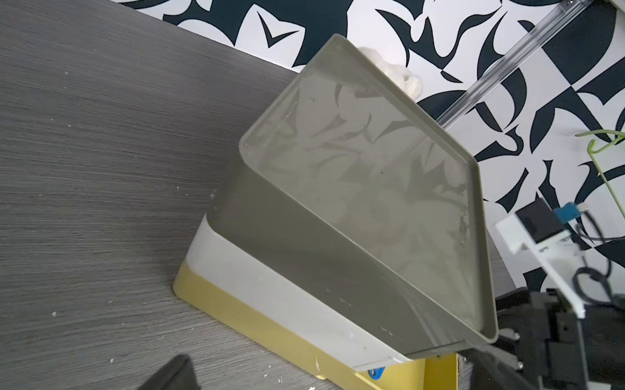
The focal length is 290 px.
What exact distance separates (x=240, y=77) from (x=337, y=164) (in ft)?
1.293

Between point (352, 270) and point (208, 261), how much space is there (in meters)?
0.113

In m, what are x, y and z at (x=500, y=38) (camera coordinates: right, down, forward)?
(0.482, -0.374, 0.733)

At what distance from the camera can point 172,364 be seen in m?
0.087

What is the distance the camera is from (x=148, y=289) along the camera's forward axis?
0.289m

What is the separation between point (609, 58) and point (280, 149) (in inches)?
33.15

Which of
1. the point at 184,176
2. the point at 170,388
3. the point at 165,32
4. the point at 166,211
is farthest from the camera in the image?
the point at 165,32

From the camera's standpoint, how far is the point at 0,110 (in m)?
0.308

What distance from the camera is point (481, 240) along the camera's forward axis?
239 millimetres

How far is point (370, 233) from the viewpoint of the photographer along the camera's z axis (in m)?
0.181

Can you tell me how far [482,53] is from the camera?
2.489ft

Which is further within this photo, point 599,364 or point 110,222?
point 110,222

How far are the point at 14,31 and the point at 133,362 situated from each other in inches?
14.78

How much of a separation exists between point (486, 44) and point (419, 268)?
78.5 cm

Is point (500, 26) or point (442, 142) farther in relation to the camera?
point (500, 26)

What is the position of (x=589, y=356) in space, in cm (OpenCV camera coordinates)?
(21.0, 11.5, 20.4)

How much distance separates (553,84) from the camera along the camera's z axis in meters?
0.698

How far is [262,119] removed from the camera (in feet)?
0.561

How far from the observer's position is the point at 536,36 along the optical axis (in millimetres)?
723

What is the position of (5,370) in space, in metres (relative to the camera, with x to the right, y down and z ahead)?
(-0.221, 0.120, 0.219)

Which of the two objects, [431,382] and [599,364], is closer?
[599,364]

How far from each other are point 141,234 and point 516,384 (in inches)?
13.09

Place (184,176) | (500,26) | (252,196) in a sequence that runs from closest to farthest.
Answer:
1. (252,196)
2. (184,176)
3. (500,26)
